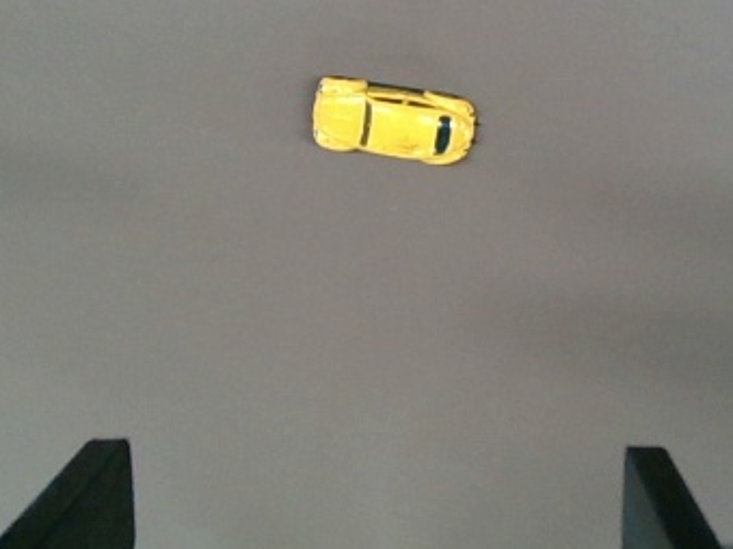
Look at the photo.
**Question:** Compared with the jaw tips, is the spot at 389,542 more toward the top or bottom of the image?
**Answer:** The spot at 389,542 is nearer the bottom of the image than the jaw tips.

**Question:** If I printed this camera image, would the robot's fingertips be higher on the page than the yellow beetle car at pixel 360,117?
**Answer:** No.

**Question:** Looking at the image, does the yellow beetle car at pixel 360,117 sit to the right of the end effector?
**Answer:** No

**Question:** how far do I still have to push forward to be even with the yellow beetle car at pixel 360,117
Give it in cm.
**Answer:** 38.4 cm from the fingertips.

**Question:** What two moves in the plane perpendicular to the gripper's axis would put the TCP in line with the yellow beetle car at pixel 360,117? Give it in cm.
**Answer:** Go 3.7 cm to the left and 4.2 cm up.

